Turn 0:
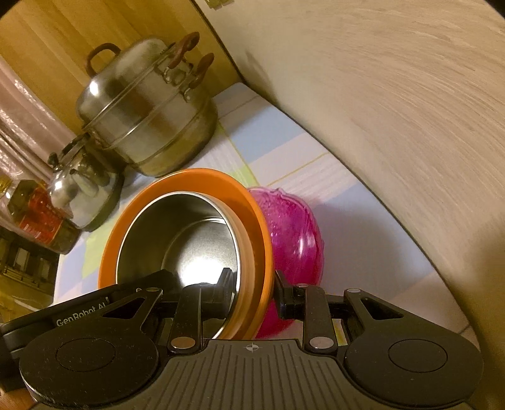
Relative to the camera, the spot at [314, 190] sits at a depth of 32cm.
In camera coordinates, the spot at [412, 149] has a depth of 15cm.
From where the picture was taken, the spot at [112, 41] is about 42cm away.
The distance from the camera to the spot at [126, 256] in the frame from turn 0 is 15cm.
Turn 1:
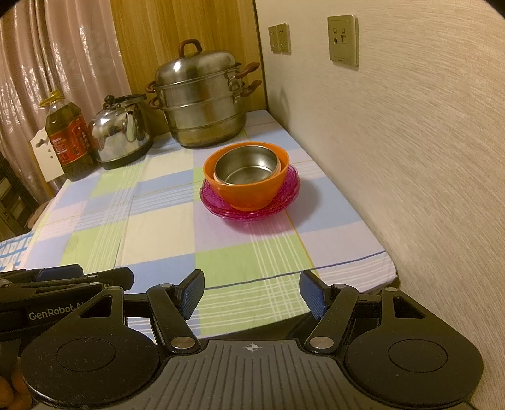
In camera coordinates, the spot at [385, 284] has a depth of 30cm.
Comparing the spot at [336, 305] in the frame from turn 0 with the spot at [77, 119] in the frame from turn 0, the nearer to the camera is the spot at [336, 305] in the frame from turn 0.
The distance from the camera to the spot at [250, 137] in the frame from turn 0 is 45cm.
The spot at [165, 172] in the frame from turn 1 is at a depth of 62cm.
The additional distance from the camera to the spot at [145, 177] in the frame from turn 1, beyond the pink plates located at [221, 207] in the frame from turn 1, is 22cm.
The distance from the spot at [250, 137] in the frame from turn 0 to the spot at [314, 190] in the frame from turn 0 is 20cm.
